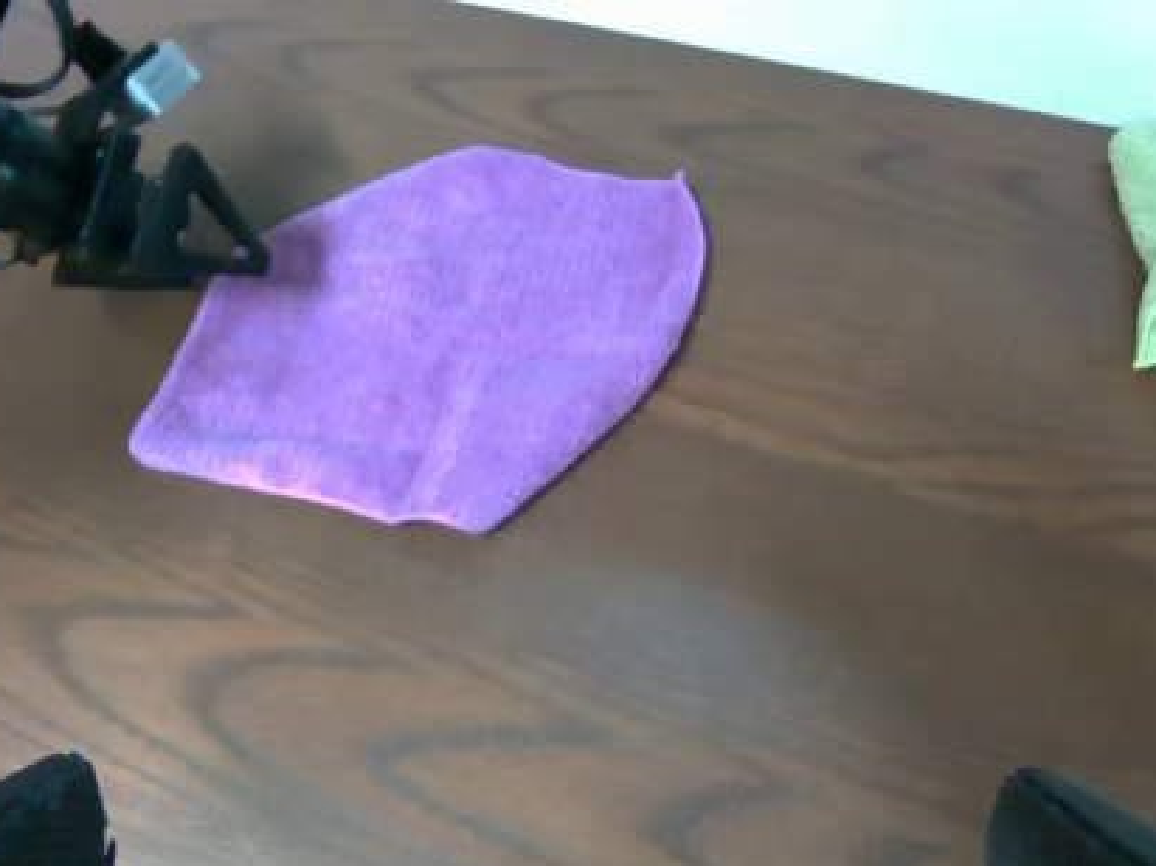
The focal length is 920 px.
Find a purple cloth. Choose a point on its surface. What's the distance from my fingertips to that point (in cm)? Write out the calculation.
Where the fingertips would meet: at (535, 836), depth ≈ 9.5 cm
Purple cloth: at (406, 375), depth ≈ 53.7 cm
Forward = object depth - fingertip depth = 53.7 - 9.5 = 44.2 cm
Right of the fingertips ≈ -7.7 cm
Down from the fingertips ≈ -10.9 cm
Distance = √(forward² + right² + down²) = √(44.2² + (-7.7)² + (-10.9)²) = 46.2 cm
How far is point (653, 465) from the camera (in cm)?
50.6
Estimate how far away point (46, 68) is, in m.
0.695
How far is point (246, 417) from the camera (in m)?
0.527
